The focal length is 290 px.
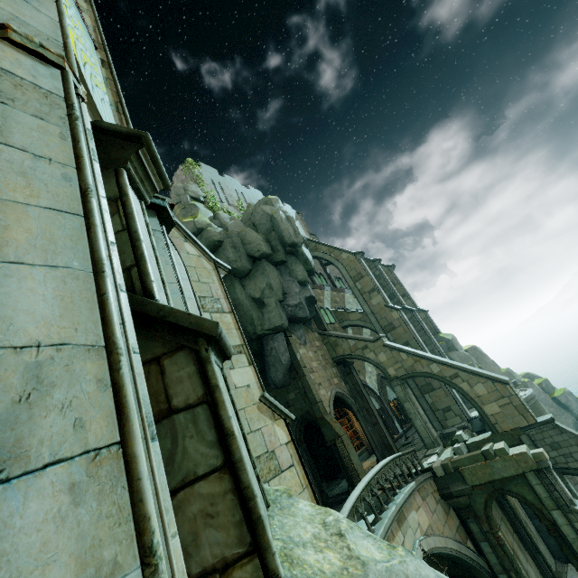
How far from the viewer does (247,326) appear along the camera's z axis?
20750 millimetres

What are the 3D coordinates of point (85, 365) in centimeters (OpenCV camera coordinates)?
(-101, 38, 144)

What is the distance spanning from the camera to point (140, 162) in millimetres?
3457

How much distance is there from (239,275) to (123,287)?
19550 mm

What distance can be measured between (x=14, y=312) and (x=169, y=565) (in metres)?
1.38

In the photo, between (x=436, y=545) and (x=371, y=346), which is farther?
(x=371, y=346)

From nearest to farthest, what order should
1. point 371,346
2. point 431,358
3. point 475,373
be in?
1. point 475,373
2. point 431,358
3. point 371,346

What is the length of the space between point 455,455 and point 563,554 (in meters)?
8.33

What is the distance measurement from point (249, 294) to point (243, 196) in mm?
16734

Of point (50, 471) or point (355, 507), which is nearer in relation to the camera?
point (50, 471)

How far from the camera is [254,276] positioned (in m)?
21.6

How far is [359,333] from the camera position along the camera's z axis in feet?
97.3

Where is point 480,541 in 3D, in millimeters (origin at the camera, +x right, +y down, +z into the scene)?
(8695, 11491, 13156)

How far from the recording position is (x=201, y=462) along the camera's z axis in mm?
1969

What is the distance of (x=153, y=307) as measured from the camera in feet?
7.80

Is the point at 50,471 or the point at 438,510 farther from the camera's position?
the point at 438,510

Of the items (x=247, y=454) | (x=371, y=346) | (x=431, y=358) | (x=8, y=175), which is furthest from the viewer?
(x=371, y=346)

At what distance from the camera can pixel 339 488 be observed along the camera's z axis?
19.6 m

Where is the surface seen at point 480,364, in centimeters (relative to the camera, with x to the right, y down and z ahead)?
(1868, 734, 2812)

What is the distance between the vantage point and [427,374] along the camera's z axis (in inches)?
737

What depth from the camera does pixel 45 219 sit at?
68.6 inches

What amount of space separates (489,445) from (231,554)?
16231 millimetres

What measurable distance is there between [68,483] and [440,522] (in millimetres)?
17050
